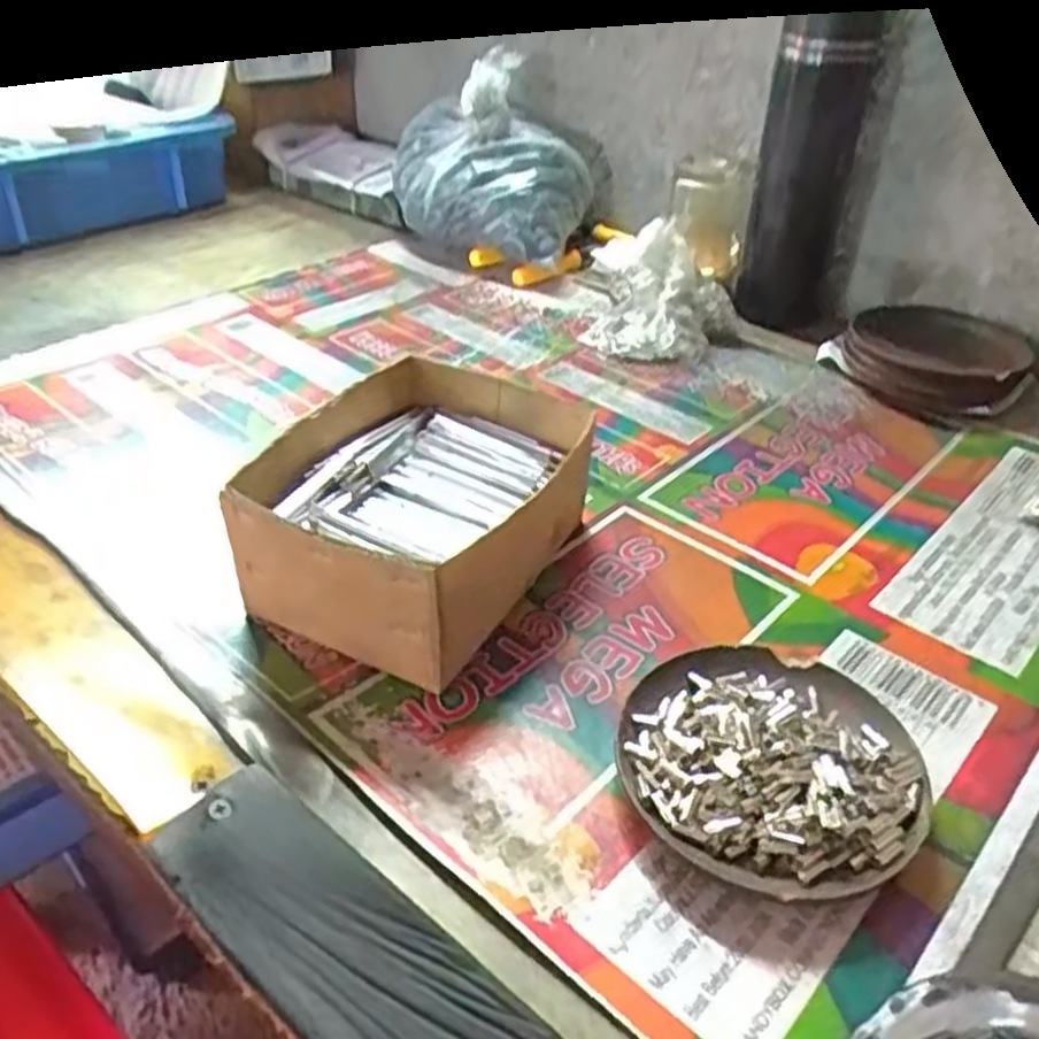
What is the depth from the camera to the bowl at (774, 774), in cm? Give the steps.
Opposite edges: (619, 774), (928, 774)
True size across the view ~ 12.1 cm
Size in the image = 928 - 619 = 309 px
Focal length ~ 920 px
Distance = focal length * true size / size in the image = 920 * 12.1 / 309 = 36.0 cm
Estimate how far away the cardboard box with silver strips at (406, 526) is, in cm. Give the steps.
Opposite edges: (241, 468), (530, 589)
True size across the view ~ 15.0 cm
Size in the image = sqrt((530 - 241)**2 + (589 - 468)**2) = 313 px
Distance = focal length * true size / size in the image = 920 * 15.0 / 313 = 44.1 cm
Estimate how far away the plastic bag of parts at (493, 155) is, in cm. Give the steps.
Opposite edges: (504, 48), (505, 260)
True size across the view ~ 17.8 cm
Size in the image = sqrt((505 - 504)**2 + (260 - 48)**2) = 212 px
Distance = focal length * true size / size in the image = 920 * 17.8 / 212 = 77.2 cm
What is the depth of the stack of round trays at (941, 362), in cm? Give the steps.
Opposite edges: (825, 342), (1022, 392)
True size across the view ~ 14.0 cm
Size in the image = sqrt((1022 - 825)**2 + (392 - 342)**2) = 203 px
Distance = focal length * true size / size in the image = 920 * 14.0 / 203 = 63.4 cm
